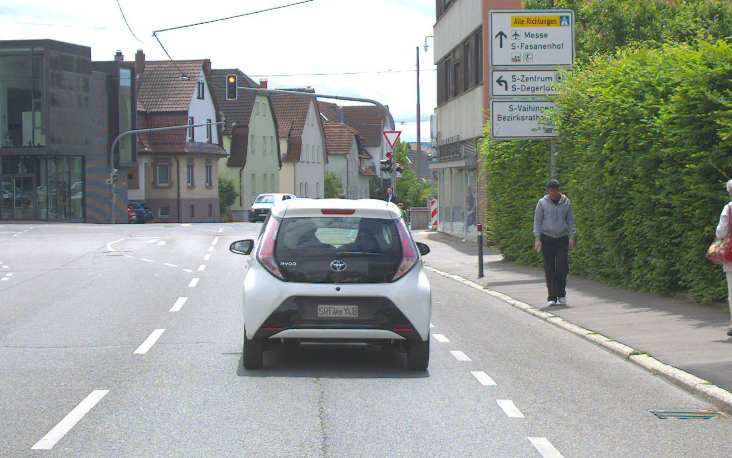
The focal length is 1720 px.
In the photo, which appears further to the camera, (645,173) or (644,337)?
(645,173)

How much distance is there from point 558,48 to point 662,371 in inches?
626

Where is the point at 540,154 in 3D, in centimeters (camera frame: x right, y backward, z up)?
(329, -3248, 139)

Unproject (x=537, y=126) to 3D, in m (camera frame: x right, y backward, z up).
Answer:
(3.01, -30.19, 1.79)

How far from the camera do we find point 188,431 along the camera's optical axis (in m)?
11.1

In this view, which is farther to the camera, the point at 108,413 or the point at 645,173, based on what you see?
the point at 645,173

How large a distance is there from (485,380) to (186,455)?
463 cm

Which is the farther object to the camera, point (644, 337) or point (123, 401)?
point (644, 337)

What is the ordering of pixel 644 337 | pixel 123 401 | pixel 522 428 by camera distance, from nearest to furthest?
pixel 522 428
pixel 123 401
pixel 644 337

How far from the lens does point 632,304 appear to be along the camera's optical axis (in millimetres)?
22637

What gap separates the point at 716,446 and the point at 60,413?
14.8ft

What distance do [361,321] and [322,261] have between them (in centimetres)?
59

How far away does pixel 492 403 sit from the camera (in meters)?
12.9

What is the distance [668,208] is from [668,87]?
5.20 ft

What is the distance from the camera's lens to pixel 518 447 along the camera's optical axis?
1056 centimetres

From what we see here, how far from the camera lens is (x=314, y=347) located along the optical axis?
14.2 m

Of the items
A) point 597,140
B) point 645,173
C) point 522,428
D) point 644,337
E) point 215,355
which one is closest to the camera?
point 522,428

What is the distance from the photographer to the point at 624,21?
33207mm

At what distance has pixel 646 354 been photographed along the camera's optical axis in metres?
16.0

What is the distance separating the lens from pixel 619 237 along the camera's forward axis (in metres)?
25.6

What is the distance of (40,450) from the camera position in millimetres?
10330

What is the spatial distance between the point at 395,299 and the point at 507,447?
11.7ft

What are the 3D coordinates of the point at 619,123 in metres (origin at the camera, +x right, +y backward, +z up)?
(3.61, -24.45, 1.49)
